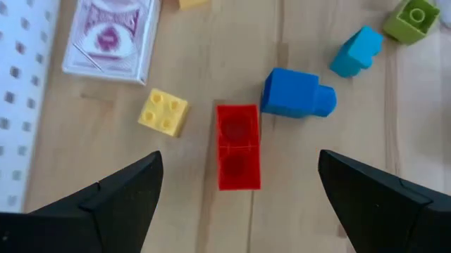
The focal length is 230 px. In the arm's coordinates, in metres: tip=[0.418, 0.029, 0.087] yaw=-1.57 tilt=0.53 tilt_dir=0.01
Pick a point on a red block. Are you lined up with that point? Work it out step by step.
Red block: pixel (237, 147)
Spot straight below the gripper: (239, 164)
Error right in the picture ~ -0.001 m
Error up in the picture ~ 0.013 m
Picture right, in the arm's axes = (cos(yaw), sin(yaw)) = (cos(-1.57), sin(-1.57)) = (0.001, -1.000)
Picture up, in the arm's axes = (-sin(yaw), cos(yaw)) = (1.000, 0.001)
Move = error right * picture right + error up * picture up = -0.001 * (0.001, -1.000) + 0.013 * (1.000, 0.001) = (0.013, 0.001) m
Target = tip + move = (0.418, 0.029) + (0.013, 0.001) = (0.431, 0.030) m
Distance to move = sqrt(0.013**2 + 0.001**2) = 0.013 m
Lined up (within 0.02 m)? 0.013 < 0.02, so yes
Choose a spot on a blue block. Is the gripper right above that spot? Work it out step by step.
Blue block: pixel (297, 94)
Spot straight below the gripper: (239, 164)
Error right in the picture ~ 0.046 m
Error up in the picture ~ 0.055 m
Picture right, in the arm's axes = (cos(yaw), sin(yaw)) = (cos(-1.57), sin(-1.57)) = (0.001, -1.000)
Picture up, in the arm's axes = (-sin(yaw), cos(yaw)) = (1.000, 0.001)
Move = error right * picture right + error up * picture up = 0.046 * (0.001, -1.000) + 0.055 * (1.000, 0.001) = (0.055, -0.046) m
Target = tip + move = (0.418, 0.029) + (0.055, -0.046) = (0.473, -0.017) m
Distance to move = sqrt(0.055**2 + (-0.046)**2) = 0.072 m
Lined up (within 0.02 m)? 0.072 >= 0.02, so no
